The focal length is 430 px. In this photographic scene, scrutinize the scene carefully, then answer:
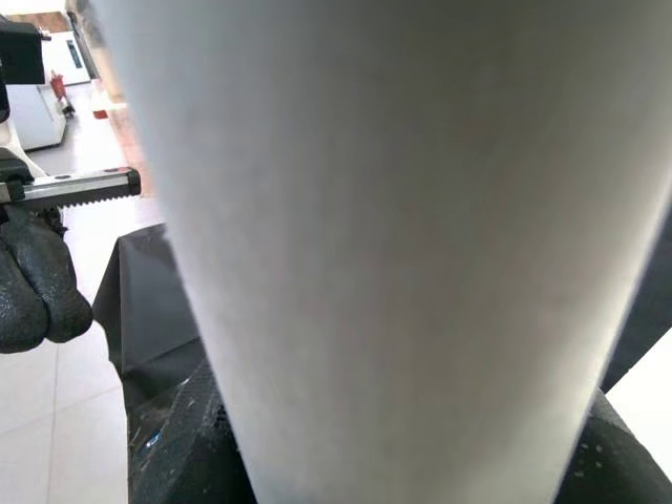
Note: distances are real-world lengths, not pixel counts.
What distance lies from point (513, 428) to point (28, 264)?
0.564 feet

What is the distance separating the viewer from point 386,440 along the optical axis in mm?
62

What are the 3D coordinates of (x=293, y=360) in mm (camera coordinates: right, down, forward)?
(-6, 16, 58)

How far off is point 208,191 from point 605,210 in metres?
0.047

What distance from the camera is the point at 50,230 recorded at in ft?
0.573

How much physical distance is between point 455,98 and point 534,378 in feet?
0.130

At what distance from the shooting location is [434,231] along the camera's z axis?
0.048m

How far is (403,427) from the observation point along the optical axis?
2.40 inches

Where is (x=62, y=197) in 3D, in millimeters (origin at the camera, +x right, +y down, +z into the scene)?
(-121, -22, 187)

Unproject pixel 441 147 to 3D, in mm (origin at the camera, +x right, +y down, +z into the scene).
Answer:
(11, -11, 45)

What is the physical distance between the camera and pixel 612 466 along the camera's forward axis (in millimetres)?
61

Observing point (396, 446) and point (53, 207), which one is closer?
point (396, 446)

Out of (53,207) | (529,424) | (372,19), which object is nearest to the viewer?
(372,19)

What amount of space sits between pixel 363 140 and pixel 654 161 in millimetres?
34

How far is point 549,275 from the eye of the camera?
0.168 feet

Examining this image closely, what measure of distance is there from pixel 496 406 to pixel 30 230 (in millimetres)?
180

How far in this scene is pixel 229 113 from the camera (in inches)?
1.80

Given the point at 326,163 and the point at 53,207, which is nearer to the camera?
the point at 326,163

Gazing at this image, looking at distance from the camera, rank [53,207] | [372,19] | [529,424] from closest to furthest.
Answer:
[372,19], [529,424], [53,207]

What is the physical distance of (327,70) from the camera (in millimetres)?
42

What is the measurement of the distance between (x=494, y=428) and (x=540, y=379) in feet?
0.034

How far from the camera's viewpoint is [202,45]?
0.137 ft

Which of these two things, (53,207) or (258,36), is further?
(53,207)
